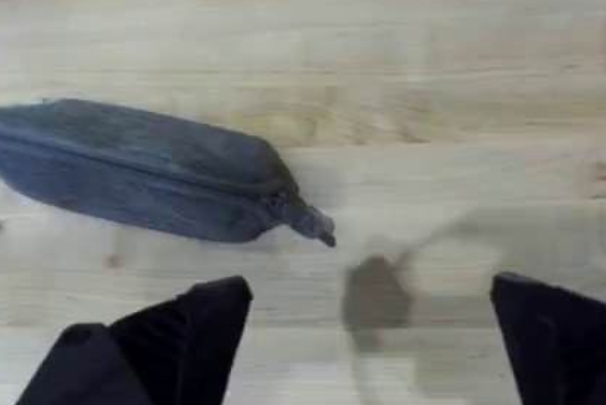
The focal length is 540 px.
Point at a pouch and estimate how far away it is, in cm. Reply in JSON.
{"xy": [130, 165], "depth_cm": 32.6}
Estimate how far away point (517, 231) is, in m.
0.388
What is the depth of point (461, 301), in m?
0.391
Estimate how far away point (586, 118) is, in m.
0.385
